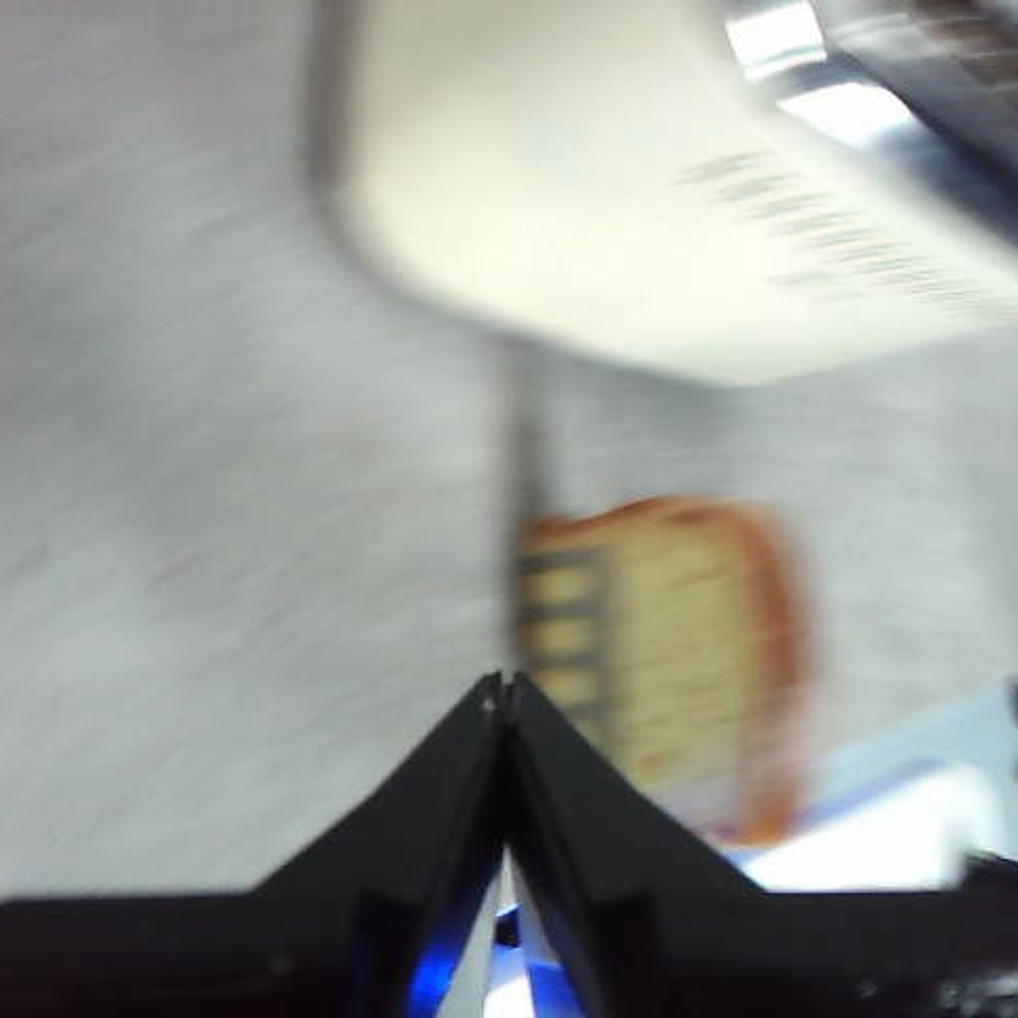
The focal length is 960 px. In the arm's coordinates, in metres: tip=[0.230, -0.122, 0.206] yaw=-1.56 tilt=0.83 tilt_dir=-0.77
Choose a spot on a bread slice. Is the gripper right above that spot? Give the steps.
Bread slice: at (711, 660)
Where the gripper would land: (106, 708)
Offset right in the picture: about 0.155 m
Offset up in the picture: about 0.013 m
Picture right, in the arm's axes = (cos(yaw), sin(yaw)) = (cos(-1.56), sin(-1.56)) = (0.011, -1.000)
Picture up, in the arm's axes = (-sin(yaw), cos(yaw)) = (1.000, 0.011)
Move = offset right * picture right + offset up * picture up = 0.155 * (0.011, -1.000) + 0.013 * (1.000, 0.011) = (0.015, -0.155) m
Target = tip + move = (0.230, -0.122) + (0.015, -0.155) = (0.245, -0.277) m
Distance to move = sqrt(0.015^2 + (-0.155)^2) = 0.156 m
Lined up (within 0.02 m)? 0.156 >= 0.02, so no
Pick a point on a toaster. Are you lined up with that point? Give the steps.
Toaster: at (658, 191)
Where the gripper would land: (106, 708)
Offset right in the picture: about 0.095 m
Offset up in the picture: about 0.135 m
Picture right, in the arm's axes = (cos(yaw), sin(yaw)) = (cos(-1.56), sin(-1.56)) = (0.011, -1.000)
Picture up, in the arm's axes = (-sin(yaw), cos(yaw)) = (1.000, 0.011)
Move = offset right * picture right + offset up * picture up = 0.095 * (0.011, -1.000) + 0.135 * (1.000, 0.011) = (0.136, -0.094) m
Target = tip + move = (0.230, -0.122) + (0.136, -0.094) = (0.366, -0.216) m
Distance to move = sqrt(0.136^2 + (-0.094)^2) = 0.165 m
Lined up (within 0.02 m)? 0.165 >= 0.02, so no
